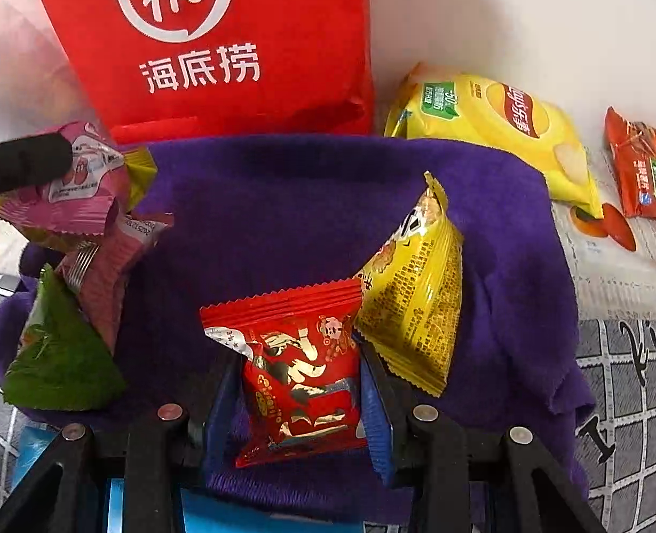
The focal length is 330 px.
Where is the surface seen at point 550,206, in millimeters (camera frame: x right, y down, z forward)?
(134, -35, 163)

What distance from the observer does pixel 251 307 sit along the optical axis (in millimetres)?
104

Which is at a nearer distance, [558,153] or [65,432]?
[65,432]

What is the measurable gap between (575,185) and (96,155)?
29.5 cm

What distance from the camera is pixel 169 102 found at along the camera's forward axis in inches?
7.96

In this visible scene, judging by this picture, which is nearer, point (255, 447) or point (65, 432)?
point (65, 432)

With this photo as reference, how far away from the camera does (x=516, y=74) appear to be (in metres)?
0.241

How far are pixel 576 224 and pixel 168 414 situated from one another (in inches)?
11.07

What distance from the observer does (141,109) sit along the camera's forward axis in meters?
0.208

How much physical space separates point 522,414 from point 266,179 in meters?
0.209

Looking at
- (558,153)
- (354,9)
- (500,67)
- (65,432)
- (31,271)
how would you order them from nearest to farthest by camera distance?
(65,432), (354,9), (31,271), (558,153), (500,67)

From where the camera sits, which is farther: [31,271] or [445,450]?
[31,271]

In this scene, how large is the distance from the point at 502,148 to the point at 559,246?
0.087 m

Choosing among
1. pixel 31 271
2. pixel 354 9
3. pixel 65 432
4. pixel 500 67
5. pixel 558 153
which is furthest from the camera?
pixel 500 67

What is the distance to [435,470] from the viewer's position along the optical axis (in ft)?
0.190

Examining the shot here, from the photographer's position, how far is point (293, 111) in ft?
0.649

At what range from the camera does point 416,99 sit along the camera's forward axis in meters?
0.210

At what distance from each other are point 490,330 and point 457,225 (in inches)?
2.76

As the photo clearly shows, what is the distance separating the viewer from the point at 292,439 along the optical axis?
9.7cm

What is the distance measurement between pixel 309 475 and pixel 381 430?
62mm

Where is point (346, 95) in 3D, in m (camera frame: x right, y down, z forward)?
(0.013, -0.105, 0.185)

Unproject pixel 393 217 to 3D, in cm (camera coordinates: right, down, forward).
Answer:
(4.1, -3.0, 20.1)

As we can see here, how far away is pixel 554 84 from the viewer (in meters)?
0.236
